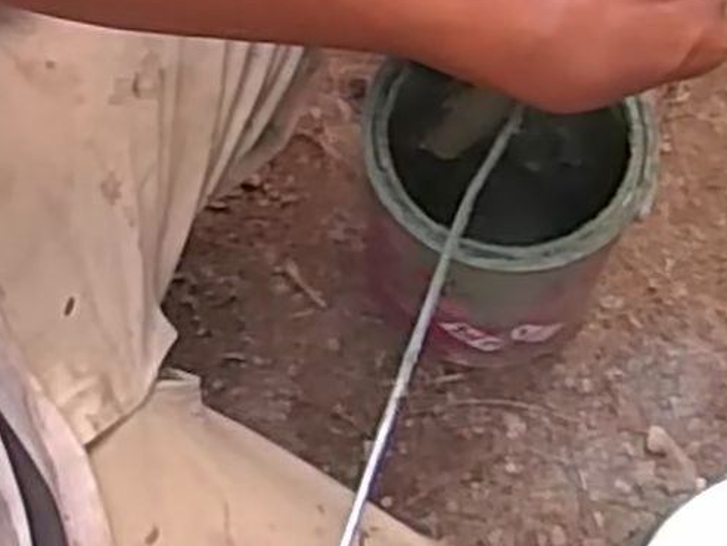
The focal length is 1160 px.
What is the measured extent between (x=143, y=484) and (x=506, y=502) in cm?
33.4

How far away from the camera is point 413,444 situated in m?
0.782

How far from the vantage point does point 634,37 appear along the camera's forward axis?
0.467m

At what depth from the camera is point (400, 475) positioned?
2.543 ft

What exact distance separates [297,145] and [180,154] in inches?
11.91

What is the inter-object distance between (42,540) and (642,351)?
0.472 meters

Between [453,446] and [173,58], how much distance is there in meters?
0.352

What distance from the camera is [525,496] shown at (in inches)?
30.39

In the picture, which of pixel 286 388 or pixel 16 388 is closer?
pixel 16 388

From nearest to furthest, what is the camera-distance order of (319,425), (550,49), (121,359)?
(550,49) → (121,359) → (319,425)

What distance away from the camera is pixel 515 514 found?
76.7 centimetres

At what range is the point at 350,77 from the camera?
874 millimetres

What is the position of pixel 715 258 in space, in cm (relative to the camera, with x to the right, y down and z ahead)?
(25.3, -1.0, 82.6)

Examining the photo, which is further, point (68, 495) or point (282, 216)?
point (282, 216)

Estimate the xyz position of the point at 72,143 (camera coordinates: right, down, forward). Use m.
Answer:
(-0.126, -0.056, 0.509)

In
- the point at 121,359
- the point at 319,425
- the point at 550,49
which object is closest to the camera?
the point at 550,49

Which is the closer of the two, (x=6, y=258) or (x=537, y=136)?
(x=6, y=258)

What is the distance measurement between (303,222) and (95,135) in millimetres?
329

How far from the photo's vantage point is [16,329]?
478mm

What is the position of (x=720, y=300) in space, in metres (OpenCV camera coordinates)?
(0.253, 0.019, 0.816)

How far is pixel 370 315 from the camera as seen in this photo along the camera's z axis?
811mm

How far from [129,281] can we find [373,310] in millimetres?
314

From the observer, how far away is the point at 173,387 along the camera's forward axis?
0.527 m
